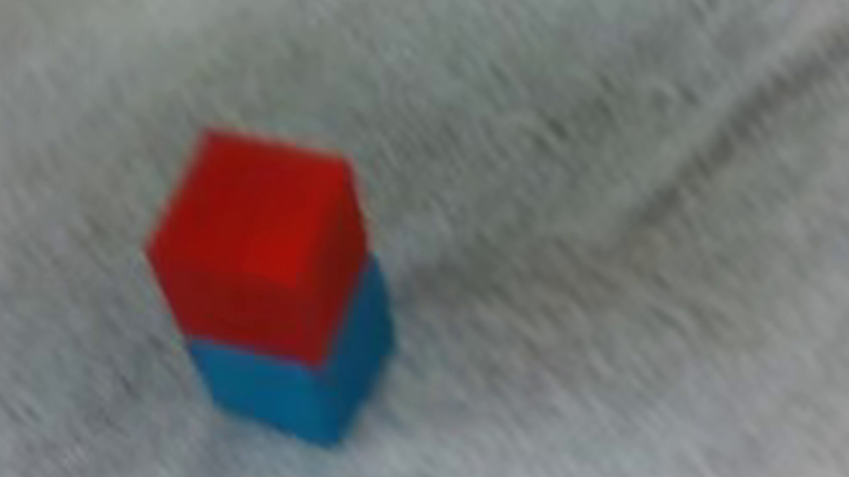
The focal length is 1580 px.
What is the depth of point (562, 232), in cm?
47.1
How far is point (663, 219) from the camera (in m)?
0.471
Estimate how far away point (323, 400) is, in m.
0.414
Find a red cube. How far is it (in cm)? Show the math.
Position in the image: (258, 250)
Opposite edges: (234, 345), (284, 146)
Apparent span = √((284 − 234)² + (345 − 146)²) = 205 px
True span ≈ 5.2 cm
Depth = focal length × true span / apparent span = 1580 × 5.2 / 205 = 40.1 cm
